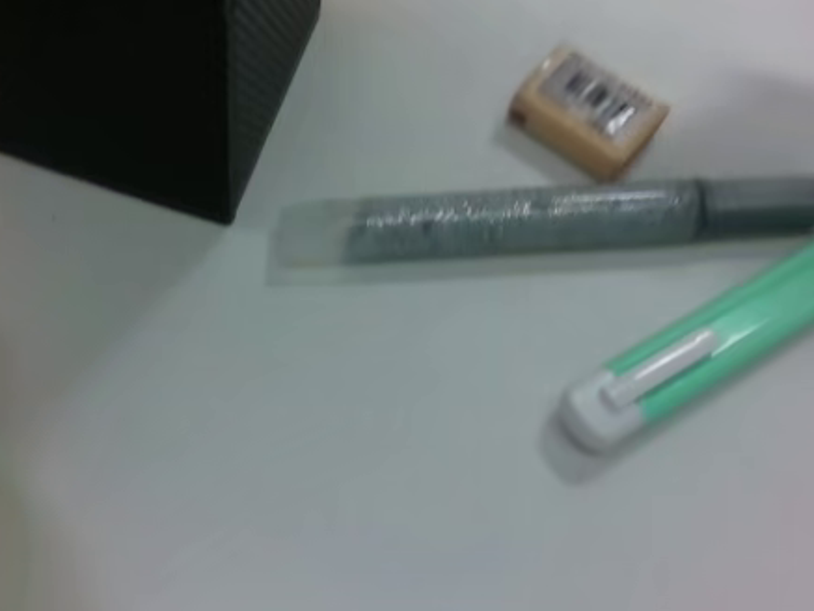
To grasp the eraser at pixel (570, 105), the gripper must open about 0.032 m.
